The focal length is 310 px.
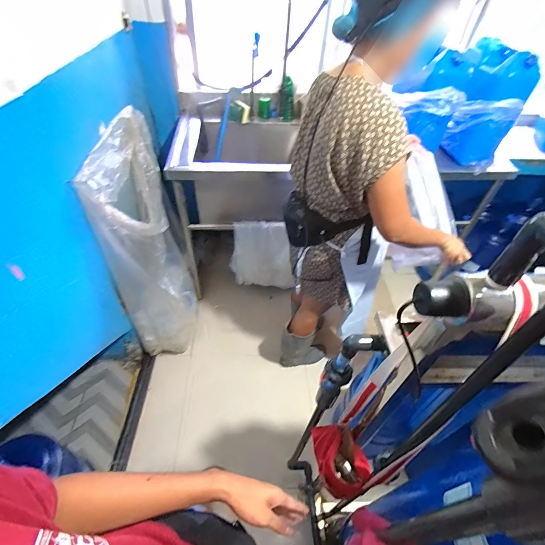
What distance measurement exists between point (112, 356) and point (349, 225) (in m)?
1.287

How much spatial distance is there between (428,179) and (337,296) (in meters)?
0.494

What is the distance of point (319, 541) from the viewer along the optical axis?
1.068 metres

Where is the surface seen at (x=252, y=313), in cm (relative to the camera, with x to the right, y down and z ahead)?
(-11.3, 23.2, 177.3)

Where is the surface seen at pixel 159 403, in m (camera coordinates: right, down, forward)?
(-0.502, 0.580, 1.399)

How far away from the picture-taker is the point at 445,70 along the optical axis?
109.1cm

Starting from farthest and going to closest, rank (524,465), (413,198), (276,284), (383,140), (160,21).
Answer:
(276,284) → (160,21) → (413,198) → (383,140) → (524,465)

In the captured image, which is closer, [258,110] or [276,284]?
[258,110]

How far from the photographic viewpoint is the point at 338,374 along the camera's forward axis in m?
0.663

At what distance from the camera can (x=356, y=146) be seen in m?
0.721

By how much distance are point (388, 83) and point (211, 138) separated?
2.741 ft

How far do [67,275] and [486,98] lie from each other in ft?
5.098

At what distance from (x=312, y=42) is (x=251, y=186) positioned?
29.31 inches

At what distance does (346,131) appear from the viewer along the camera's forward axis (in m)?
0.715

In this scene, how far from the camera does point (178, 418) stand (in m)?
1.359

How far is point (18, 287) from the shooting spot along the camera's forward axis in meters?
0.730

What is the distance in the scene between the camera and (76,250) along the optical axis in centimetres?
94.5

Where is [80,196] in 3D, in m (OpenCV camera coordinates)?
(-0.560, -0.222, 0.916)

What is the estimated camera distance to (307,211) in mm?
969

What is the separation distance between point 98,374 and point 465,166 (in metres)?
1.883

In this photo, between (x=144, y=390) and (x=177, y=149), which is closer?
(x=177, y=149)

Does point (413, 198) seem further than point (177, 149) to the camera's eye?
No

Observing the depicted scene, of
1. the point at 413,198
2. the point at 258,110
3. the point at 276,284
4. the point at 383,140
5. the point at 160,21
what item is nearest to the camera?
the point at 383,140
